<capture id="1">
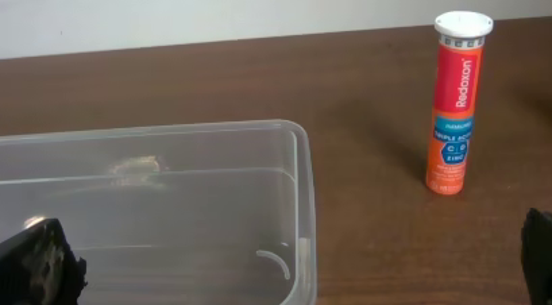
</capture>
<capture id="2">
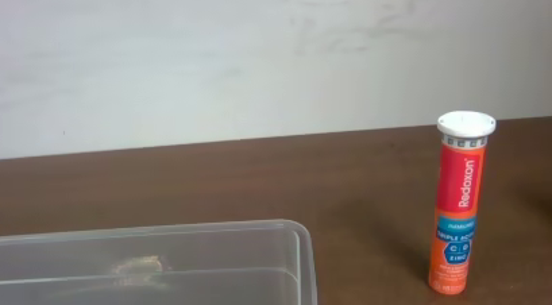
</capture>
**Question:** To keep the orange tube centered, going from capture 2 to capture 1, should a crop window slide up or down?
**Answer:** Up

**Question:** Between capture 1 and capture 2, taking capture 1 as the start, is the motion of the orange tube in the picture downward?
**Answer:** Yes

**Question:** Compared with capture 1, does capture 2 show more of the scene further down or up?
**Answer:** Up

